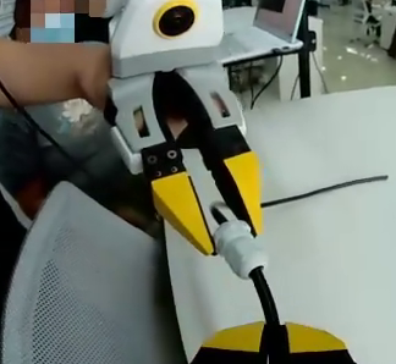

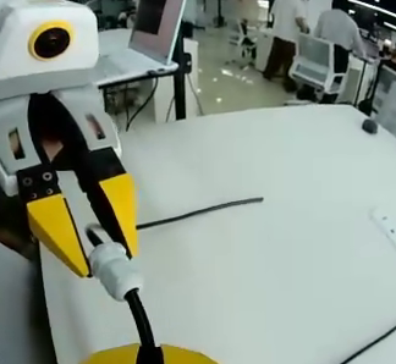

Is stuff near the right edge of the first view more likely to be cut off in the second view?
No
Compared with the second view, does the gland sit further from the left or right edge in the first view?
Left
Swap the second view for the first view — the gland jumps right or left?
Right
